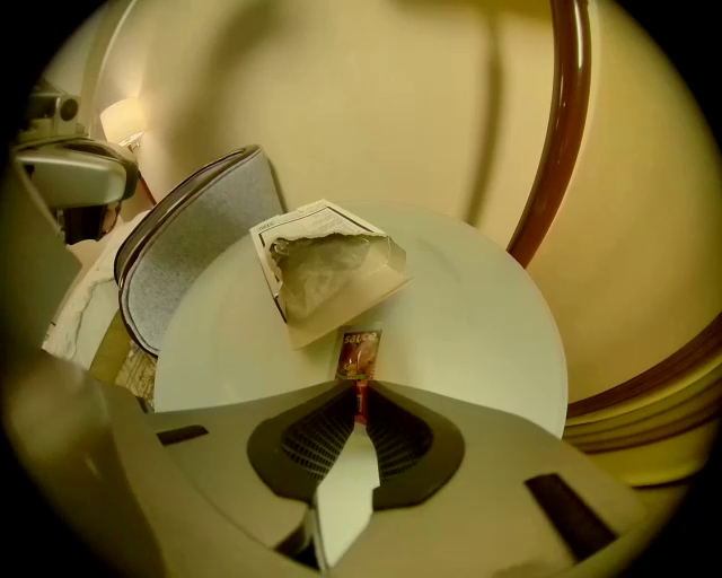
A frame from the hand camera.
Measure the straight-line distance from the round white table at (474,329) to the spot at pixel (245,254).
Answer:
32.3 centimeters
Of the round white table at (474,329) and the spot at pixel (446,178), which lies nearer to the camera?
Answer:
The round white table at (474,329)
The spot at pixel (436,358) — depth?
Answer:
12.8 centimeters
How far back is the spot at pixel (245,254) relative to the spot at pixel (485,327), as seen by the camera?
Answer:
10.1 centimeters
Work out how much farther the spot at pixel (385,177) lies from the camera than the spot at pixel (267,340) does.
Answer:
35.7 centimeters
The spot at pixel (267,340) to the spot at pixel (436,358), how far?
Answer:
15.3 centimeters
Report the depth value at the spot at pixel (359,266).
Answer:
18.6 centimeters
